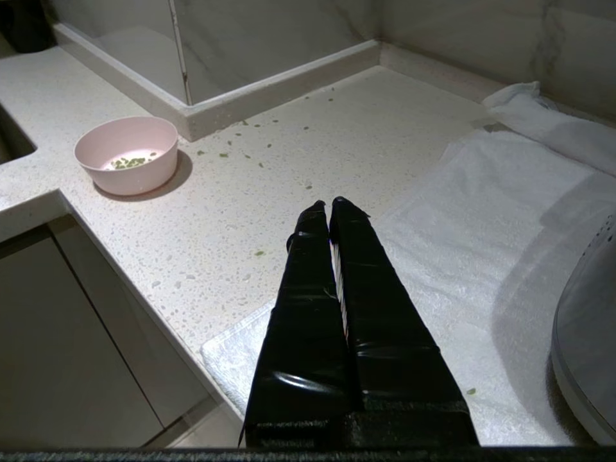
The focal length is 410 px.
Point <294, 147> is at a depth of 23 in.
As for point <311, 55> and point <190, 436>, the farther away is point <190, 436>.
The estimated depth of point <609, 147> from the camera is 20 in.
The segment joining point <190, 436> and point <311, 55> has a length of 38 in.
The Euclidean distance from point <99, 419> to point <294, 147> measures 27 in.
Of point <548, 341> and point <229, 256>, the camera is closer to point <548, 341>.
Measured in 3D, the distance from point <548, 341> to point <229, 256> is 12 in.
